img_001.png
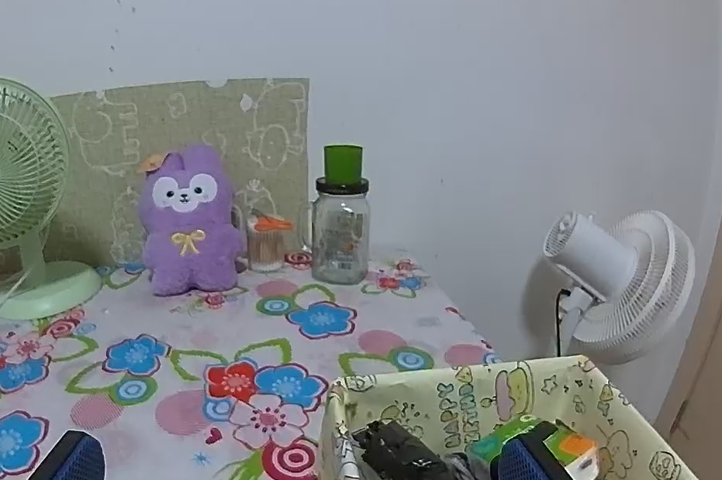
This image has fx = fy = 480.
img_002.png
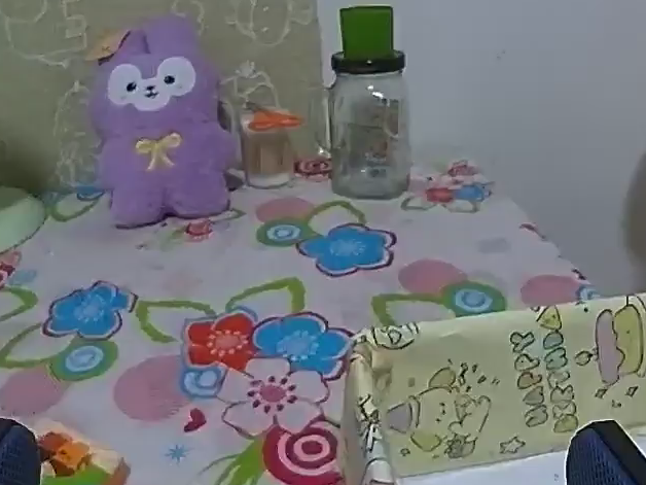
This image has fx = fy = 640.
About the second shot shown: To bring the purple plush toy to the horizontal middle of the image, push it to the right.
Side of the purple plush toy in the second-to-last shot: left.
